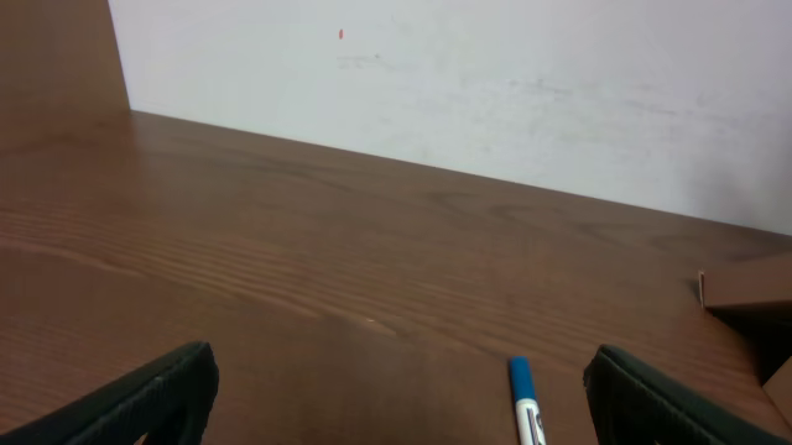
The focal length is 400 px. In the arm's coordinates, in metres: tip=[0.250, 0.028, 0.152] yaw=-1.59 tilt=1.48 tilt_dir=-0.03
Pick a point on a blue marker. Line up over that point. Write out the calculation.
Blue marker: at (526, 407)
Where the gripper would land: below the image
Error right in the image ≈ 0.106 m
Error up in the image ≈ 0.099 m
Image right, in the arm's axes = (cos(yaw), sin(yaw)) = (cos(-1.59), sin(-1.59)) = (-0.019, -1.000)
Image up, in the arm's axes = (-sin(yaw), cos(yaw)) = (1.000, -0.019)
Move = error right × image right + error up × image up = 0.106 × (-0.019, -1.000) + 0.099 × (1.000, -0.019) = (0.097, -0.108) m
Goal = tip + move = (0.250, 0.028) + (0.097, -0.108) = (0.347, -0.080) m
Length of the move = √(0.097² + (-0.108)²) = 0.145 m
Already lined up (within 0.02 m)? 0.145 ≥ 0.02, so no
